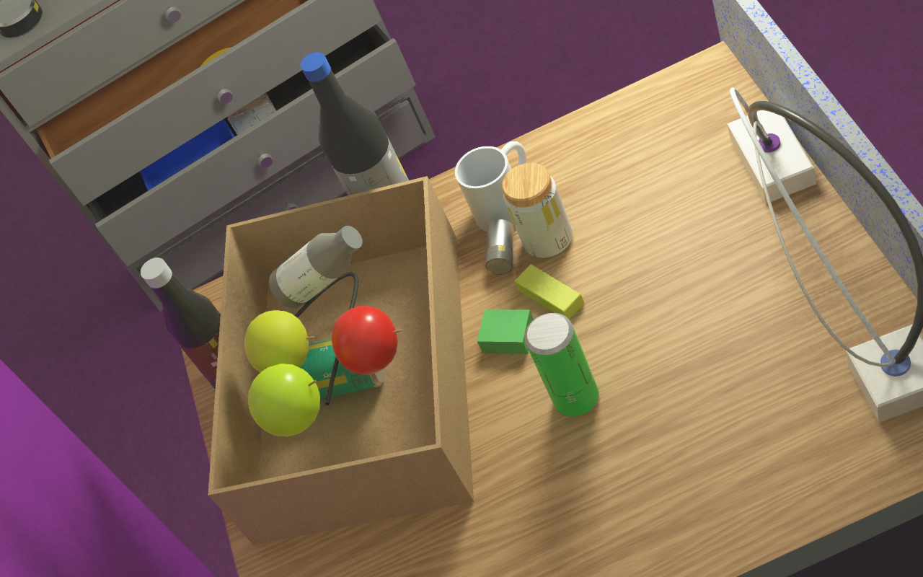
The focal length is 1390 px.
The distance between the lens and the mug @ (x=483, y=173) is 175 centimetres.
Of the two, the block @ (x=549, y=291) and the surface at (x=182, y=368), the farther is the surface at (x=182, y=368).
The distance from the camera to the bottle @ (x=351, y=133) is 162 centimetres.
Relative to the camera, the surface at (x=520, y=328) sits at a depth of 161 centimetres.
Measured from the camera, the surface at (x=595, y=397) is 154 centimetres away.
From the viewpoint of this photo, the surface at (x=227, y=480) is 153 centimetres away.
